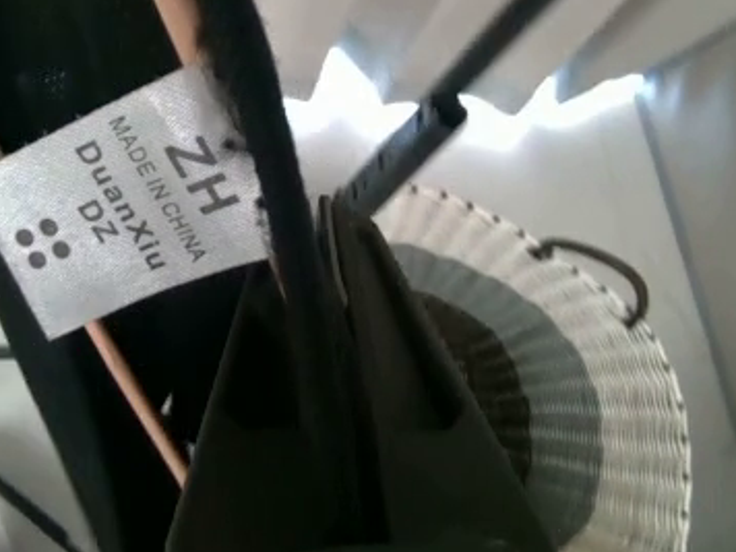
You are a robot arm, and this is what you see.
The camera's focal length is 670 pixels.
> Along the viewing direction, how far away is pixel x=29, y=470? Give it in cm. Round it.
99
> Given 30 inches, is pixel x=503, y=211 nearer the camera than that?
no
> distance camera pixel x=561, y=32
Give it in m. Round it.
1.21
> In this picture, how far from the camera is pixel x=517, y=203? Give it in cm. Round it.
139
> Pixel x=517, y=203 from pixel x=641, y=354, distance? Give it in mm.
600
